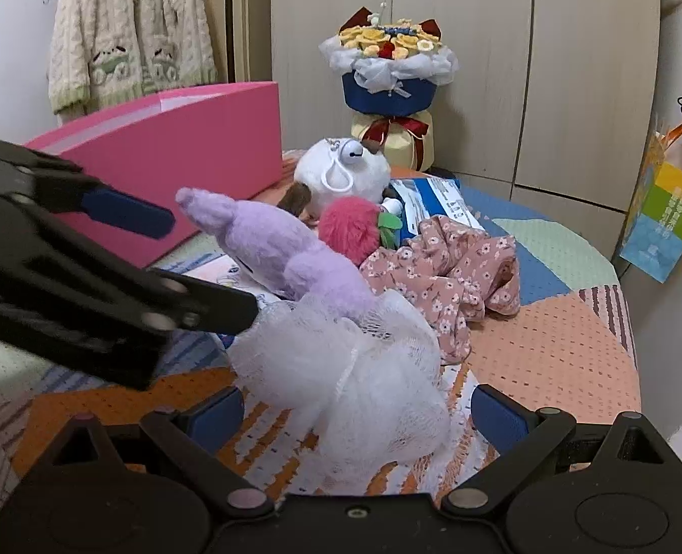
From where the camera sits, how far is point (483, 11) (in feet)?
2.276

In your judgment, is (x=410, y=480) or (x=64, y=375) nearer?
(x=410, y=480)

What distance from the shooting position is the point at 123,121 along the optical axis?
1.261ft

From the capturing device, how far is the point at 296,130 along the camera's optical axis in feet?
3.425

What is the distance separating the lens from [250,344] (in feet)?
0.489

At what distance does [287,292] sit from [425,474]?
0.108 meters

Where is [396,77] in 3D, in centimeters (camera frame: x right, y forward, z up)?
(10.2, 63.8, 38.1)

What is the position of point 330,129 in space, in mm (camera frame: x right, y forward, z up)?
(-31, 1007, 419)

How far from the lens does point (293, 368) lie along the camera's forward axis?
133 millimetres

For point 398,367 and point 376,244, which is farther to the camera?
point 376,244

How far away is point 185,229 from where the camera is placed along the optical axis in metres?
0.294

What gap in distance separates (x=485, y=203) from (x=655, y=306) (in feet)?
1.735

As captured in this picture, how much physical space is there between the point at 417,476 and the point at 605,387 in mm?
127

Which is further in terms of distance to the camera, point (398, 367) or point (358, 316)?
point (358, 316)

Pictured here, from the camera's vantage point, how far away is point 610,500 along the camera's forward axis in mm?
41

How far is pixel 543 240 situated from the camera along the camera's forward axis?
318 millimetres

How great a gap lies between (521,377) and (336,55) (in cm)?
69.3
